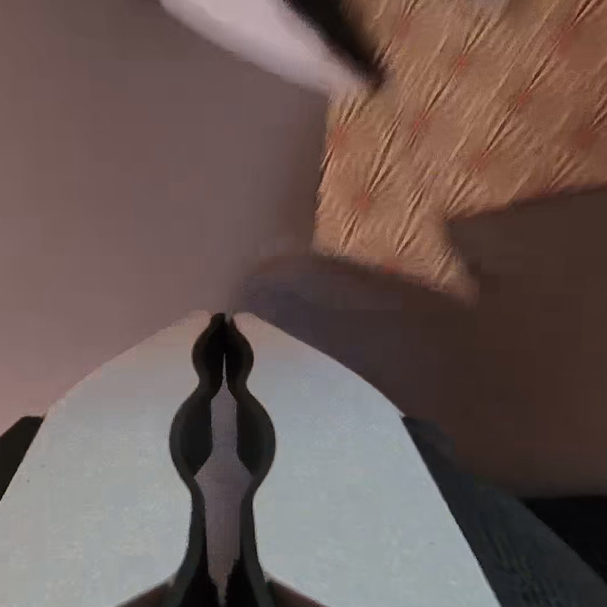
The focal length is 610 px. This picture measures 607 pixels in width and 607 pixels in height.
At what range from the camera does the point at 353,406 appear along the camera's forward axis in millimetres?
98

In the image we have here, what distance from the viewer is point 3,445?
82 millimetres

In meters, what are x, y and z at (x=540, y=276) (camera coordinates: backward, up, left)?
(-0.169, 0.005, -0.060)

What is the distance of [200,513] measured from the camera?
0.246 ft

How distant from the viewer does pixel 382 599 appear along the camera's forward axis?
0.07m

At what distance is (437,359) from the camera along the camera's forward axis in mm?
165

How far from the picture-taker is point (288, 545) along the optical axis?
0.07 m

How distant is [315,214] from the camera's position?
167 millimetres

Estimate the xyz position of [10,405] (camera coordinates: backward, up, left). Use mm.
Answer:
(-156, -29, 82)

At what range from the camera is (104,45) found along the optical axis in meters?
0.17

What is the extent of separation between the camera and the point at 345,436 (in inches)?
3.57

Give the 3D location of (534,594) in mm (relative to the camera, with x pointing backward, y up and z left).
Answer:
(-69, -34, -26)
